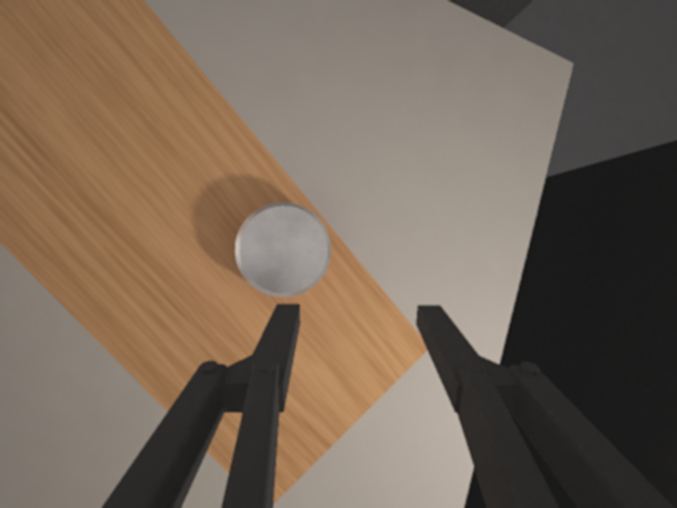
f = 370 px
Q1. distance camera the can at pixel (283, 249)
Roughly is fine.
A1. 32cm

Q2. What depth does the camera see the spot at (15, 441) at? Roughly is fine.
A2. 30cm

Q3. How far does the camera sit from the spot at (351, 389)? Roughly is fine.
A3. 37cm

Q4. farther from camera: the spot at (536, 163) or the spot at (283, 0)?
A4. The spot at (536, 163)

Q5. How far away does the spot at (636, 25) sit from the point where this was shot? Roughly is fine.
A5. 145cm

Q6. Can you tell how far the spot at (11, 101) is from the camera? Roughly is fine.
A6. 31cm

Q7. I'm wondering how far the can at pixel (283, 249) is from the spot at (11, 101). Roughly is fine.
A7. 26cm

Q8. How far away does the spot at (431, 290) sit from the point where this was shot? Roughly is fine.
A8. 39cm

